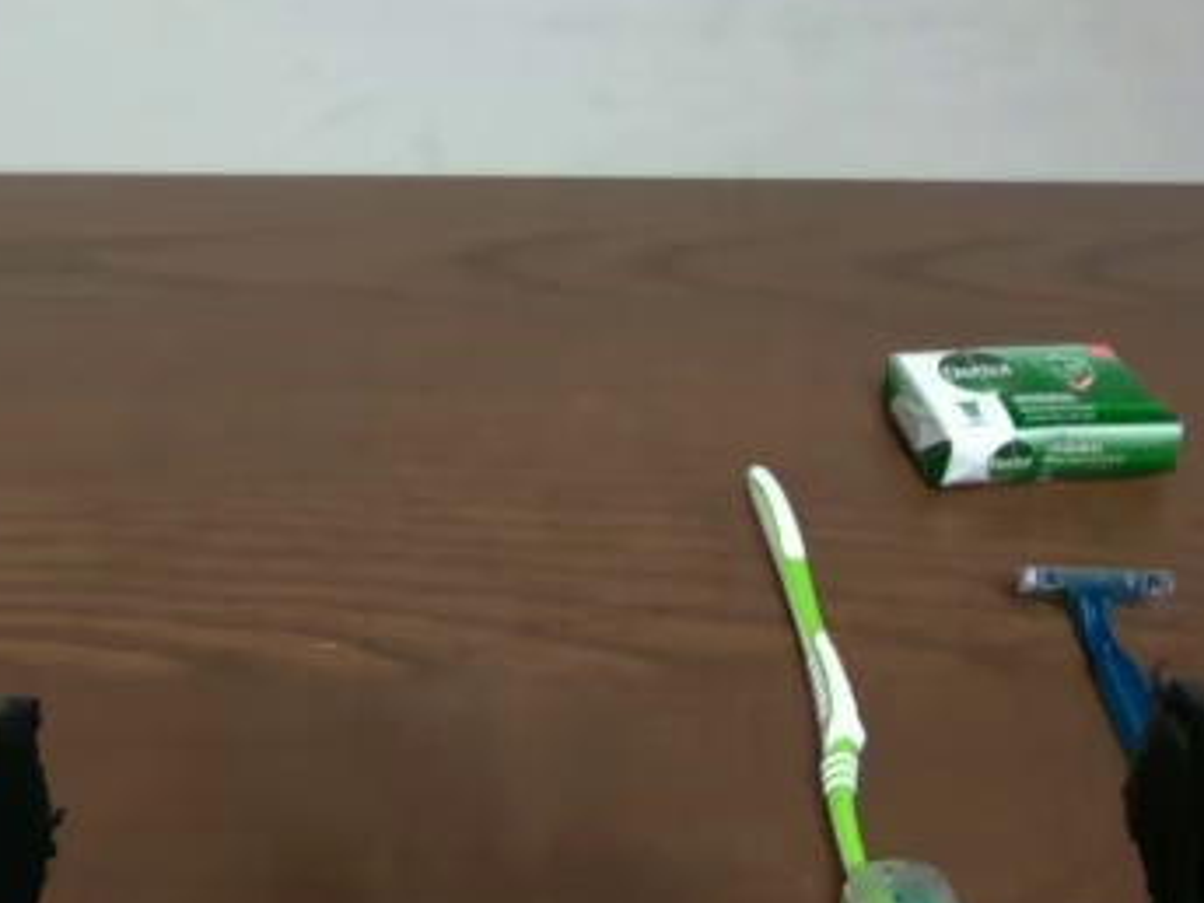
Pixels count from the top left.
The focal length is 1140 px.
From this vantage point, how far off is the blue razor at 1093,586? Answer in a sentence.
In camera coordinates, the blue razor at 1093,586 has a depth of 13.3 inches.
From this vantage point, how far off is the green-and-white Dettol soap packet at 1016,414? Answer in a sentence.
In camera coordinates, the green-and-white Dettol soap packet at 1016,414 has a depth of 15.1 inches.
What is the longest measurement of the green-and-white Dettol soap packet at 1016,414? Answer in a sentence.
Measured along its longest side, the green-and-white Dettol soap packet at 1016,414 is about 3.6 inches.
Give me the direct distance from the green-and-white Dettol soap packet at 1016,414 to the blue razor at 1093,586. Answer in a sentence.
Measured in 3D, the distance from the green-and-white Dettol soap packet at 1016,414 to the blue razor at 1093,586 is 2.6 inches.
